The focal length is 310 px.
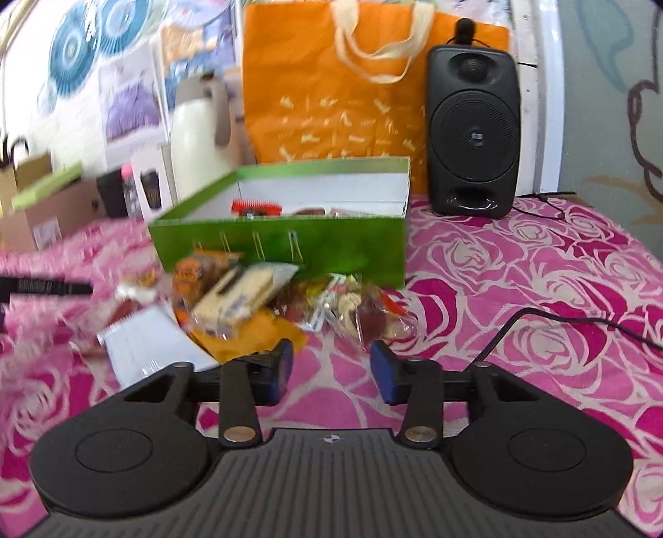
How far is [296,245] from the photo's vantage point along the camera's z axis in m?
0.26

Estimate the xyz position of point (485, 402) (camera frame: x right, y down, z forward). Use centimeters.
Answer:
(3.7, 3.3, 6.4)

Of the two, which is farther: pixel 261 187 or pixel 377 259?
pixel 261 187

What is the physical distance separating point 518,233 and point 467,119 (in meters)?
0.15

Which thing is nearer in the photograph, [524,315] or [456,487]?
[456,487]

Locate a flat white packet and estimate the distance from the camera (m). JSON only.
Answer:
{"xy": [153, 344], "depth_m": 0.188}

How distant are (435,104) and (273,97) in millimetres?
243

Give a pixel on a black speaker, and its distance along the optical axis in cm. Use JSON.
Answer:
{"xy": [473, 128], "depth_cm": 31.9}

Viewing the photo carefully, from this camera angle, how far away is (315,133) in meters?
0.44

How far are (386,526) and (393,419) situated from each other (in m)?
0.13

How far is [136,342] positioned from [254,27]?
42.0cm

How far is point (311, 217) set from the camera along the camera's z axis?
246 millimetres

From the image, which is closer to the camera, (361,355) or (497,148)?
(361,355)

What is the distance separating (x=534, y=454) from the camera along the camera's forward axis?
1.67 inches

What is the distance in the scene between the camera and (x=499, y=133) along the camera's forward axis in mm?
311

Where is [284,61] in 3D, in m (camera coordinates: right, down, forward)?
(-0.072, -0.308, 0.379)

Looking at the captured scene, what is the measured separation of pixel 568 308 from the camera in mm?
210

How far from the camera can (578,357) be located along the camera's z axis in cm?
16.7

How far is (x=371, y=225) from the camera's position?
23.6 cm
